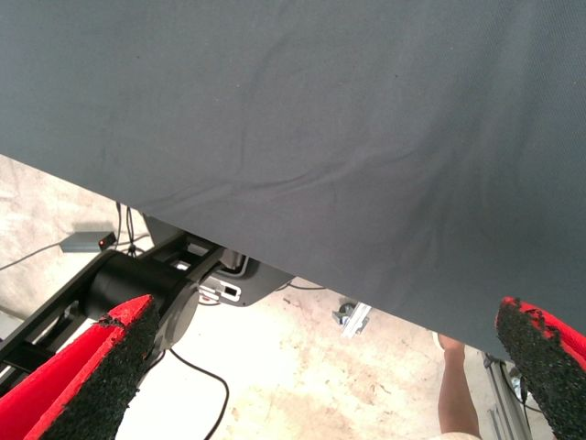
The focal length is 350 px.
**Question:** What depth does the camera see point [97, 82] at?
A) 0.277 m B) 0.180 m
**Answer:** A

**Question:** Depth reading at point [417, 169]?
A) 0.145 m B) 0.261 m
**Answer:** B

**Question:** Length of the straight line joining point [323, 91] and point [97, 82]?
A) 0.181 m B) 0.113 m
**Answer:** A

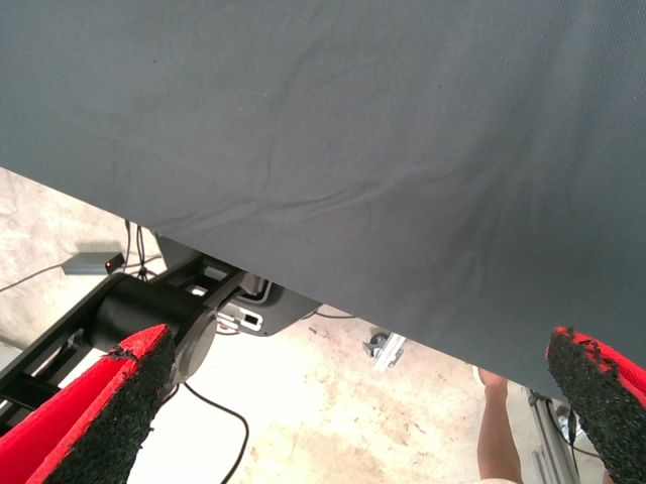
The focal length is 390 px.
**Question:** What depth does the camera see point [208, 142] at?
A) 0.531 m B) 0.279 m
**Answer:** B

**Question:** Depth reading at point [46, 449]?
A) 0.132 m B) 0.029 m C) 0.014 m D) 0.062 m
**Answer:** D

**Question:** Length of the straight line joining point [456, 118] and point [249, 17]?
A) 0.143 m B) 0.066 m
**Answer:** A

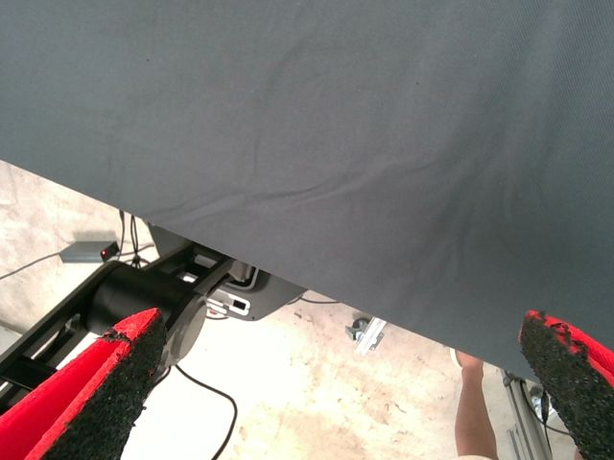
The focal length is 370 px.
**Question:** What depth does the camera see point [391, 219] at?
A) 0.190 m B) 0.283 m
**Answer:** B

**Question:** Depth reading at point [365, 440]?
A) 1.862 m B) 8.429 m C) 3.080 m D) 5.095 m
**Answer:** A

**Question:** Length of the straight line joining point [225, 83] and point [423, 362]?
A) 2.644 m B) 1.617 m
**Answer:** B

